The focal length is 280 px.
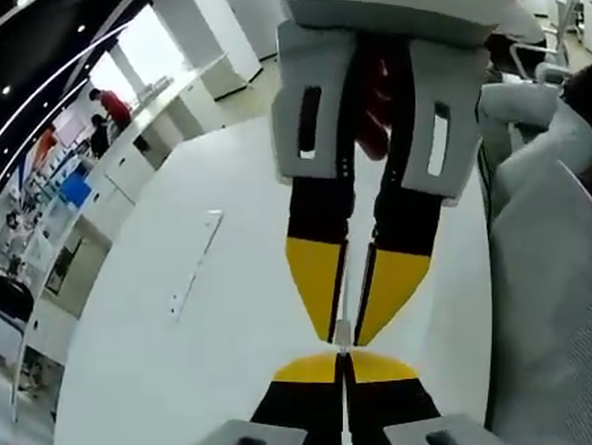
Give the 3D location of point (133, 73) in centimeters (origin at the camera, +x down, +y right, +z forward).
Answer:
(-294.4, -343.6, 439.5)

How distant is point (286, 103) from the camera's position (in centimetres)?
9.9

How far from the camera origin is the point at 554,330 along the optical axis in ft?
0.604

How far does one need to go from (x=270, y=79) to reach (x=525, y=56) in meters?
3.345

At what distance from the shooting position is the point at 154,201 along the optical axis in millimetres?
956

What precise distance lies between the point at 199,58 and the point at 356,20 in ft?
15.223

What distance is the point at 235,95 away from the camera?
3.928 meters

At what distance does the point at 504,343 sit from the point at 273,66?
4.836m

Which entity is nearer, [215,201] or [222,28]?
[215,201]

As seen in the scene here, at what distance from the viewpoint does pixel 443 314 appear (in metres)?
0.319

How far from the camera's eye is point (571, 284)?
17.6 cm

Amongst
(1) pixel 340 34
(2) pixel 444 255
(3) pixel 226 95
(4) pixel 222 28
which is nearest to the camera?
(1) pixel 340 34

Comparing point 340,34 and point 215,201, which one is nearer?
point 340,34

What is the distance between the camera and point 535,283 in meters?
0.233

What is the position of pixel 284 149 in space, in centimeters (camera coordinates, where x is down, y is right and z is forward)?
(-2.7, -0.5, 10.3)

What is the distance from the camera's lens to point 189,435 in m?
0.361

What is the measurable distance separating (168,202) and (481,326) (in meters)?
0.927

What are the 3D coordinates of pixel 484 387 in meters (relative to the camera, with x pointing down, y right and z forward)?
(0.202, 0.216, 0.234)

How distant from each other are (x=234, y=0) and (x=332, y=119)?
213.52 inches

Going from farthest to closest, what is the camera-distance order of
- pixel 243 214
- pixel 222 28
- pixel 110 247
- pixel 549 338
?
pixel 222 28 > pixel 110 247 > pixel 243 214 > pixel 549 338

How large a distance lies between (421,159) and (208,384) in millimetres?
484

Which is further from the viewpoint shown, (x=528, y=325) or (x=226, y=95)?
(x=226, y=95)

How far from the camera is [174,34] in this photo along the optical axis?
3.375 m
